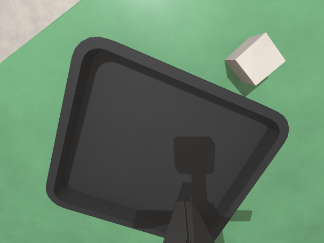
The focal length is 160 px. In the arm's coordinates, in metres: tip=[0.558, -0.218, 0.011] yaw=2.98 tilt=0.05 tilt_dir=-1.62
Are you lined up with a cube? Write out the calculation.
Cube: at (255, 59)
Where the gripper would land: (179, 151)
Error right in the picture ≈ 0.052 m
Error up in the picture ≈ 0.092 m
Picture right, in the arm's axes = (cos(yaw), sin(yaw)) = (cos(2.98), sin(2.98)) = (-0.987, 0.161)
Picture up, in the arm's axes = (-sin(yaw), cos(yaw)) = (-0.161, -0.987)
Move = error right × picture right + error up × picture up = 0.052 × (-0.987, 0.161) + 0.092 × (-0.161, -0.987) = (-0.066, -0.082) m
Goal = tip + move = (0.558, -0.218) + (-0.066, -0.082) = (0.492, -0.300) m
Distance to move = √((-0.066)² + (-0.082)²) = 0.105 m
Lined up (within 0.02 m)? 0.105 ≥ 0.02, so no
